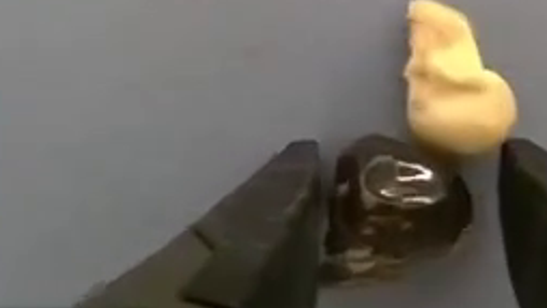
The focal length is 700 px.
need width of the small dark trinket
Approximately 0.02 meters
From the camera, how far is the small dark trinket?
Approximately 0.10 meters
